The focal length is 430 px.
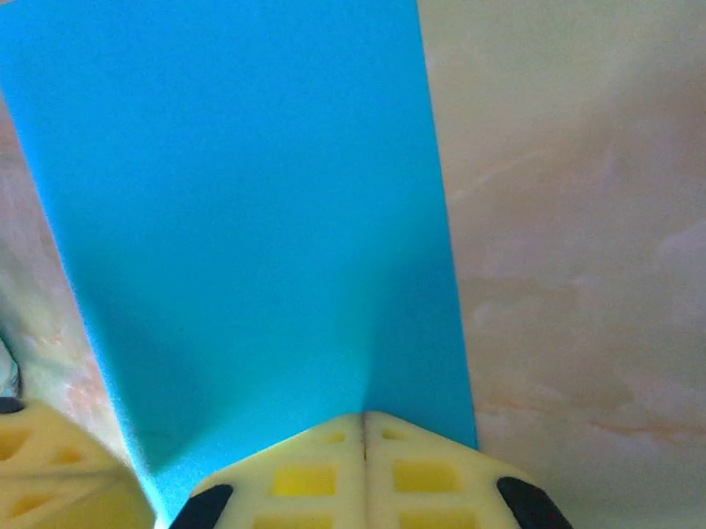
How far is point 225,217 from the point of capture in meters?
0.098

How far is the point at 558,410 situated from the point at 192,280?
8.9cm

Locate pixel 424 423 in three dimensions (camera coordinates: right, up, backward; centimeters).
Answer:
(1.3, -3.1, -8.5)

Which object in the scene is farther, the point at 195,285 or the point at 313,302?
the point at 195,285

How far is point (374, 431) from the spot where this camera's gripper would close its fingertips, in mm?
13

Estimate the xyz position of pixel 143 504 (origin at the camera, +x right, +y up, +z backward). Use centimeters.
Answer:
(-3.9, -4.4, -7.8)

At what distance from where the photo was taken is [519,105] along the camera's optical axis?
60mm

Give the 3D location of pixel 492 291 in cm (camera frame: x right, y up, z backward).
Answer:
(2.2, -0.4, -7.0)

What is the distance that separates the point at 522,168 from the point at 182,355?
0.107 meters

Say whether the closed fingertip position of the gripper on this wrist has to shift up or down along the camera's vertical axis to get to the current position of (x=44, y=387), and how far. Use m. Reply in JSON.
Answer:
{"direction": "down", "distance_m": 0.024}

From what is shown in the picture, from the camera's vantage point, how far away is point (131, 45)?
9.7 cm

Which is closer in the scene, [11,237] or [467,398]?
[467,398]

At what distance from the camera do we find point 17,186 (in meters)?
0.161

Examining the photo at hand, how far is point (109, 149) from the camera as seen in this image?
0.112 m

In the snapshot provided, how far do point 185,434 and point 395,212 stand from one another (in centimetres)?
11.0

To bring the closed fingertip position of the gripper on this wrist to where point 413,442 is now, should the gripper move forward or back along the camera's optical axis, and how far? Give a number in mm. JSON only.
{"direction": "back", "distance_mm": 17}

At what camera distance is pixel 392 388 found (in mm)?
87

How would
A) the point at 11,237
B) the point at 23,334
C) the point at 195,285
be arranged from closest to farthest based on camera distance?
1. the point at 195,285
2. the point at 11,237
3. the point at 23,334

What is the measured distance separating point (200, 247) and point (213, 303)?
1.5cm

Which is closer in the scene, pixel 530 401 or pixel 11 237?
pixel 530 401

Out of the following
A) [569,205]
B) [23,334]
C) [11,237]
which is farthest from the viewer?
[23,334]

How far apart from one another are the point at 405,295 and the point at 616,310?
0.109 feet

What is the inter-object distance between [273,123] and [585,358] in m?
0.068

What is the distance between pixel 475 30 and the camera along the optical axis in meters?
0.060

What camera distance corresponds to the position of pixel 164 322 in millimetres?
126

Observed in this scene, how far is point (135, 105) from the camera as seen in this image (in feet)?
0.335

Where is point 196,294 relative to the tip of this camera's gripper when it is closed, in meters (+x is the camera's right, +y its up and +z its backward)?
(-0.044, 0.029, -0.020)
